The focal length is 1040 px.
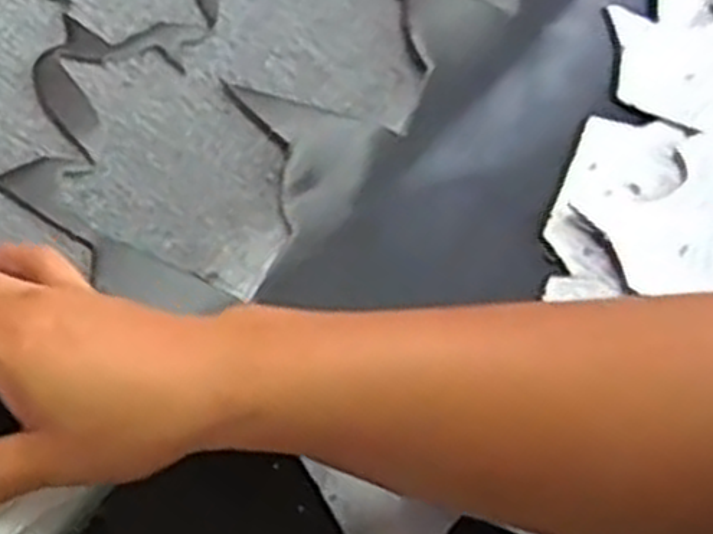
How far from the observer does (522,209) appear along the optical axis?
0.54 meters

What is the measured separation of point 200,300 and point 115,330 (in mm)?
90

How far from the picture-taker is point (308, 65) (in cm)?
53.2

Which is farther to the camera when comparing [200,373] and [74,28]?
[74,28]

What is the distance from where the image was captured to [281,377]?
37.0cm

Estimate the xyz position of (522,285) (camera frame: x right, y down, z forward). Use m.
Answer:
(0.071, 0.010, 0.519)

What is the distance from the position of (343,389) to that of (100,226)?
15.3cm

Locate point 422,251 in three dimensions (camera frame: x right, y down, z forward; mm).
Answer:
(26, -6, 505)

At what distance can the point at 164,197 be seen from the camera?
0.48m

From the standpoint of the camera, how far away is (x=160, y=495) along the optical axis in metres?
0.43

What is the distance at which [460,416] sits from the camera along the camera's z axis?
1.253 feet

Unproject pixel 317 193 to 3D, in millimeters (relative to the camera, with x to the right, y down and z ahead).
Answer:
(-20, -33, 495)

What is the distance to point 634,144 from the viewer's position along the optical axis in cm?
57.3

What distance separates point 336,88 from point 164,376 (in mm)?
215

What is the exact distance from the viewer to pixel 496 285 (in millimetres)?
514

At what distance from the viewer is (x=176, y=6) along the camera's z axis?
0.53 metres

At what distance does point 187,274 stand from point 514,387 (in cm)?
15.2

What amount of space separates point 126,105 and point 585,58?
0.764ft

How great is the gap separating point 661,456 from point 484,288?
147mm

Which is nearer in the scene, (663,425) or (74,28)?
(663,425)
